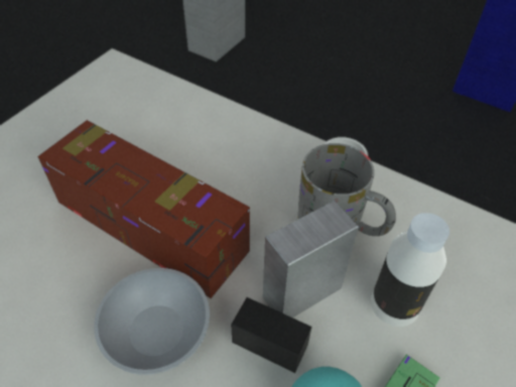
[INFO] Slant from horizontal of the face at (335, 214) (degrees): 0°
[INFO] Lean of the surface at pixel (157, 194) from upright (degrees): 90°
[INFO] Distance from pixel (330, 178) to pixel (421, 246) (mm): 173 millimeters
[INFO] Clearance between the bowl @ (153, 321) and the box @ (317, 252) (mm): 55 millimeters
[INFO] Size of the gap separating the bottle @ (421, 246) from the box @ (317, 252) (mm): 30 millimeters
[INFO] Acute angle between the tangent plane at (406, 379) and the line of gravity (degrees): 90°
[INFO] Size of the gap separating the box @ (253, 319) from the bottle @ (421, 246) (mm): 74 millimeters
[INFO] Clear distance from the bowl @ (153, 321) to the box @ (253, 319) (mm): 21 millimeters
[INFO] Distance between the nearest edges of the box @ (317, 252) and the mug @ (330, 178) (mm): 20 millimeters
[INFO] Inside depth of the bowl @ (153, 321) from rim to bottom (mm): 26 millimeters
